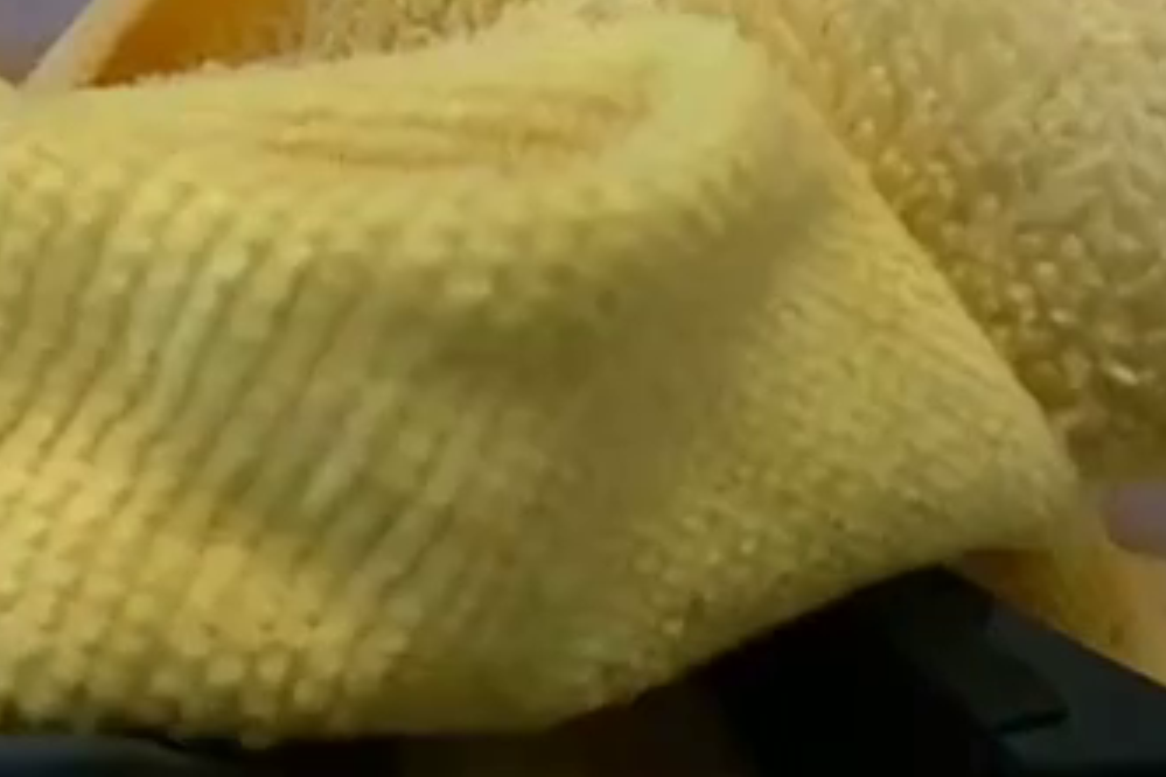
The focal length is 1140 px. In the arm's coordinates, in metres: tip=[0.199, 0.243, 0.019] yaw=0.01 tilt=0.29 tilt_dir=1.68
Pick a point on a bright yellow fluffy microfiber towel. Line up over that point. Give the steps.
Bright yellow fluffy microfiber towel: at (439, 267)
Going straight down, the gripper lands at: (578, 516)
Offset right in the picture ≈ -0.010 m
Offset up in the picture ≈ 0.024 m
Picture right, in the arm's axes = (cos(yaw), sin(yaw)) = (cos(0.01), sin(0.01)) = (1.000, 0.010)
Picture up, in the arm's axes = (-sin(yaw), cos(yaw)) = (-0.010, 1.000)
Move = offset right · picture right + offset up · picture up = -0.010 · (1.000, 0.010) + 0.024 · (-0.010, 1.000) = (-0.010, 0.024) m
Goal = tip + move = (0.199, 0.243) + (-0.010, 0.024) = (0.189, 0.267) m
Distance to move = √((-0.010)² + 0.024²) = 0.026 m
Lined up before the move (within 0.02 m)? 0.026 ≥ 0.02, so no
